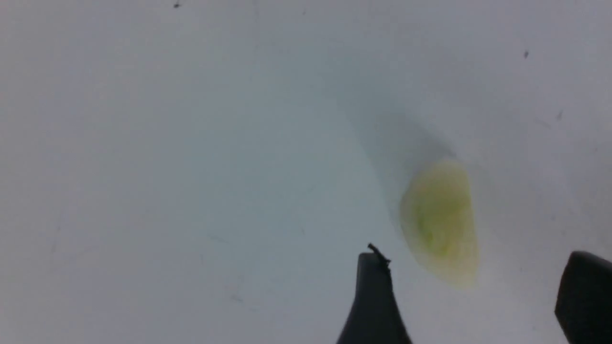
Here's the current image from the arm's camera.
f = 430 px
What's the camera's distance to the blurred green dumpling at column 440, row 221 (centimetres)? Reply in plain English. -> The distance from the camera to the blurred green dumpling at column 440, row 221 is 21.5 cm.
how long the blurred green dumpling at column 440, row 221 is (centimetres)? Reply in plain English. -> From one end to the other, the blurred green dumpling at column 440, row 221 is roughly 5.8 cm.
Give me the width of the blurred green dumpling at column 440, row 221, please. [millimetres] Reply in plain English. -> The blurred green dumpling at column 440, row 221 is roughly 38 mm across.
